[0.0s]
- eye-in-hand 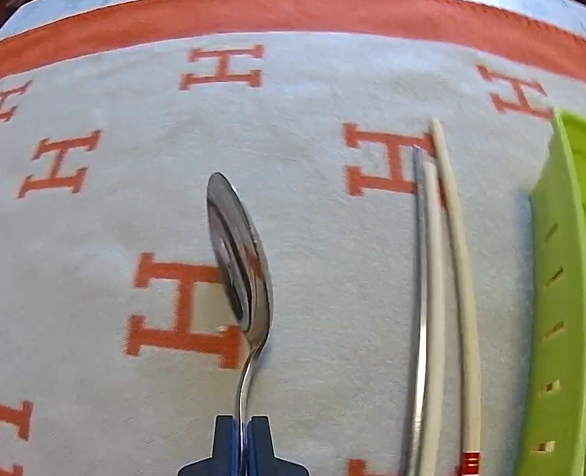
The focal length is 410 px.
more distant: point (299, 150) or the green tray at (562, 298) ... point (299, 150)
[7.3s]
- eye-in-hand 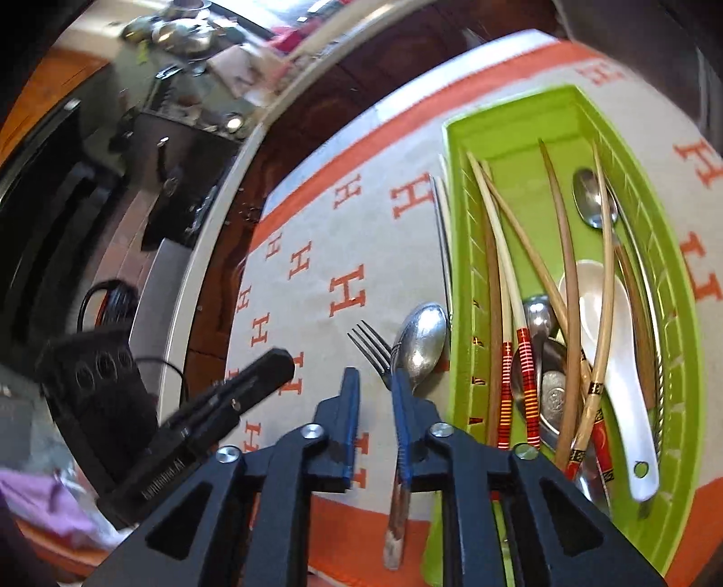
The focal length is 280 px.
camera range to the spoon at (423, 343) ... 7 inches
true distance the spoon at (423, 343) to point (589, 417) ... 4 inches
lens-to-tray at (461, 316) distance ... 5 inches
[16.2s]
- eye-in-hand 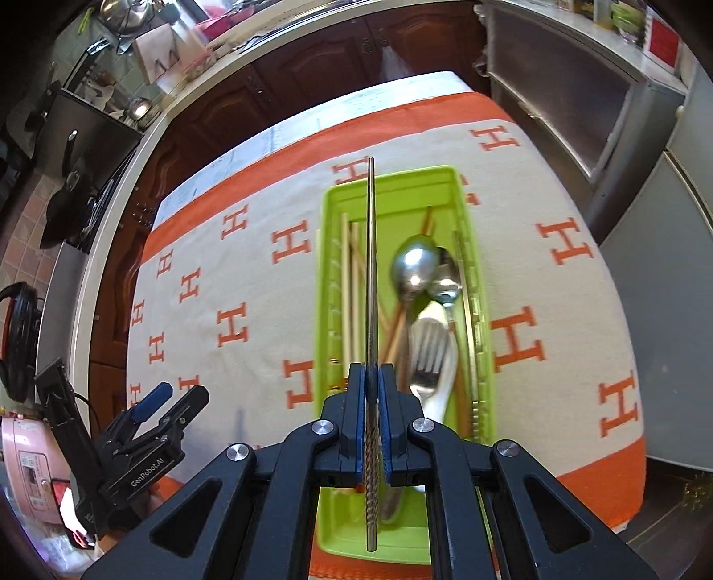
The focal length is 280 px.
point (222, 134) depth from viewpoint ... 29 inches
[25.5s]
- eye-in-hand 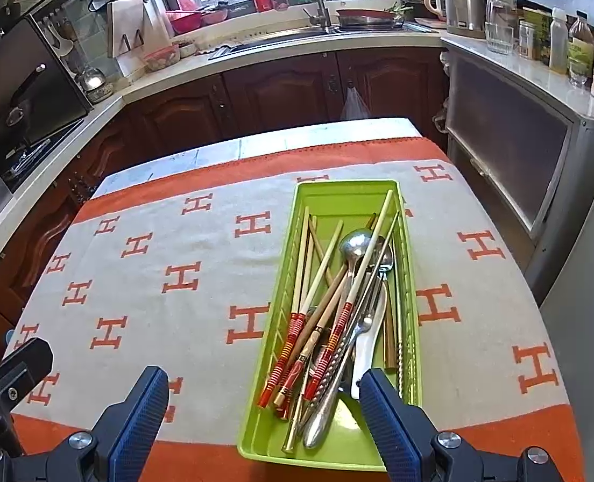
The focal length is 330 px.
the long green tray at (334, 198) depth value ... 15 inches
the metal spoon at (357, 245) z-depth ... 13 inches
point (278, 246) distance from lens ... 15 inches
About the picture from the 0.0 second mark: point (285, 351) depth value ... 6 inches
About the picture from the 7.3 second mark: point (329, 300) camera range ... 11 inches
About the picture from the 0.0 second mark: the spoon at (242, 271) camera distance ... 5 inches
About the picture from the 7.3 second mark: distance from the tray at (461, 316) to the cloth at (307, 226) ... 12 inches
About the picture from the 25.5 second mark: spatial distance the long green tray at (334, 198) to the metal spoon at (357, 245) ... 3 inches
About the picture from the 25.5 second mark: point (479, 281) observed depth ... 12 inches
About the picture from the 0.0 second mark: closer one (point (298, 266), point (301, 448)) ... point (301, 448)
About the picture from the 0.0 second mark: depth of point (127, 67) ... 9 inches
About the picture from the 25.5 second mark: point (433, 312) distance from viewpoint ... 11 inches
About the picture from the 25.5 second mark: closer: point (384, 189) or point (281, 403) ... point (281, 403)
